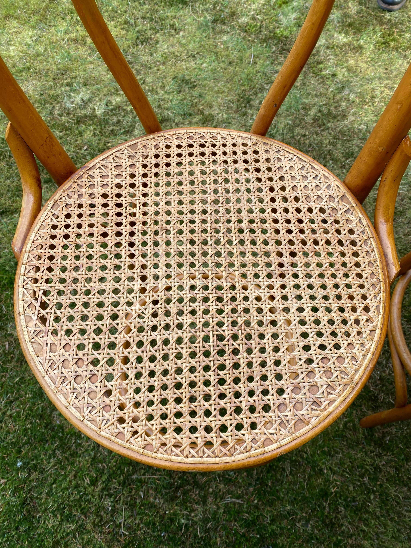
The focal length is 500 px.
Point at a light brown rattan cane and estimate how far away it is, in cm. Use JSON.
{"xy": [201, 298], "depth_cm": 53.5}
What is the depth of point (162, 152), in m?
0.610
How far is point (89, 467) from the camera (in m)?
0.722
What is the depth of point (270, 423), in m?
0.492
